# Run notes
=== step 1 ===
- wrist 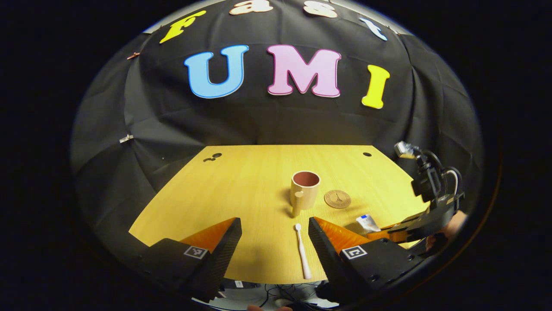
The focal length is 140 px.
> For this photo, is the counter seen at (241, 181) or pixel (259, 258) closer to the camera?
pixel (259, 258)
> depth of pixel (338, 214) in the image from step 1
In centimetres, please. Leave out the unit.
33.5
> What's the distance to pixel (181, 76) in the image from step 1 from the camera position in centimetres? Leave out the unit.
45.7
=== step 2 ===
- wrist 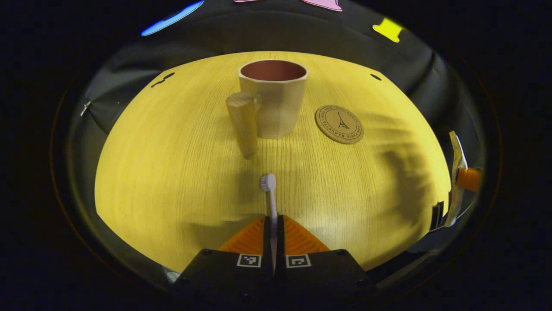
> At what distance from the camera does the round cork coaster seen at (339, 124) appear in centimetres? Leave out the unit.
20.6
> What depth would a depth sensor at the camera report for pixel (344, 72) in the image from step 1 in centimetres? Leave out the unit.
47.5
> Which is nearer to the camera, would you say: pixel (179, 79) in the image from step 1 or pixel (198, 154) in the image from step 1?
pixel (179, 79) in the image from step 1
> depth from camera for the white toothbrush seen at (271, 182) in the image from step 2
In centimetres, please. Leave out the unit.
15.5
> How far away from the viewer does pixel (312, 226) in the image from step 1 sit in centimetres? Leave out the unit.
13.2
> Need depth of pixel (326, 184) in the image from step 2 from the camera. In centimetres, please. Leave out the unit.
16.4
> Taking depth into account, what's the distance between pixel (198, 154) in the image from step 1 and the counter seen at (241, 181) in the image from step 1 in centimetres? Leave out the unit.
40.4
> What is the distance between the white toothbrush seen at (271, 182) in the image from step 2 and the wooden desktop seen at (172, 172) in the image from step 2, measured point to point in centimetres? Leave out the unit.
14.4
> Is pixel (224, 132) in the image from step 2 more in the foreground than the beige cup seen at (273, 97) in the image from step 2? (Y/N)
N.
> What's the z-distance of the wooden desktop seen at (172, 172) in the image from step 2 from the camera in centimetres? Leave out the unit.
15.9
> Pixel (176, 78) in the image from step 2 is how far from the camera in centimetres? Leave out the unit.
28.8
